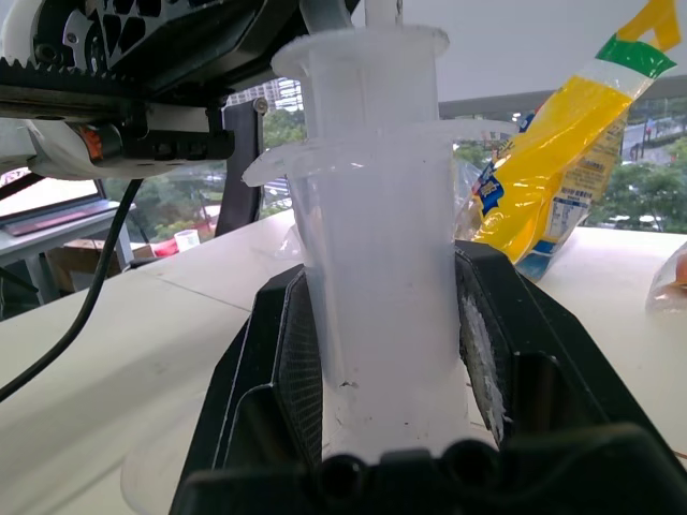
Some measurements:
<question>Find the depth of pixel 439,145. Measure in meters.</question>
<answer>The range from the camera to pixel 439,145 is 0.08 m.</answer>
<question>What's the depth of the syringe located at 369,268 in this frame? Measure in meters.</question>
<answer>The syringe located at 369,268 lies at roughly 0.08 m from the camera.</answer>
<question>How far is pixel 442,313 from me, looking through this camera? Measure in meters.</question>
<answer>From the viewpoint of this photo, pixel 442,313 is 0.09 m away.</answer>
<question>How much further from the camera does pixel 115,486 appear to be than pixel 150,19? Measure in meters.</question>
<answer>The depth of pixel 115,486 exceeds that of pixel 150,19 by 0.15 m.</answer>
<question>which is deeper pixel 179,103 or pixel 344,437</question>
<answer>Looking at pixel 179,103 and pixel 344,437, the one further back is pixel 179,103.</answer>
